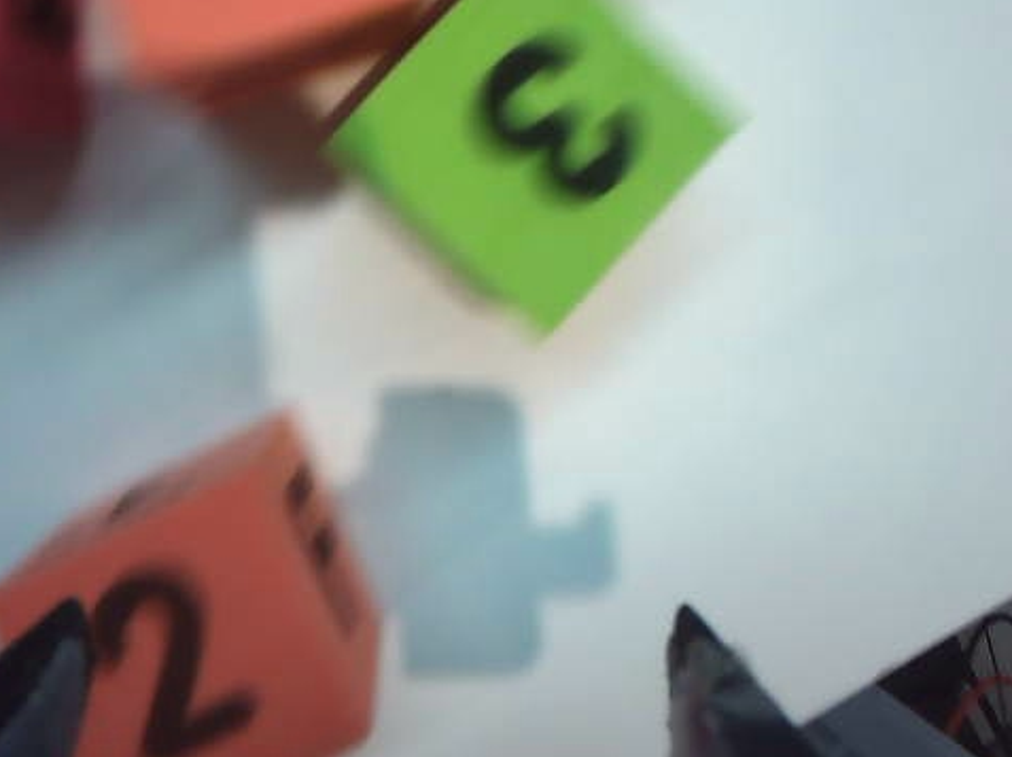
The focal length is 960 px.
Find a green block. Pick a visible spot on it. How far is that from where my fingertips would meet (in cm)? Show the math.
Where the fingertips would meet: at (375, 640), depth ≈ 9.5 cm
Green block: at (529, 134), depth ≈ 16.2 cm
Forward = object depth − fingertip depth = 16.2 − 9.5 = 6.7 cm
Right of the fingertips ≈ 1.9 cm
Down from the fingertips ≈ -5.8 cm
Total distance = √(forward² + right² + down²) = √(6.7² + 1.9² + (-5.8)²) = 9.1 cm
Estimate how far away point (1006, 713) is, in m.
0.942
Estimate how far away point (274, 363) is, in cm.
21.2
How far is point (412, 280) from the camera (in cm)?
21.3
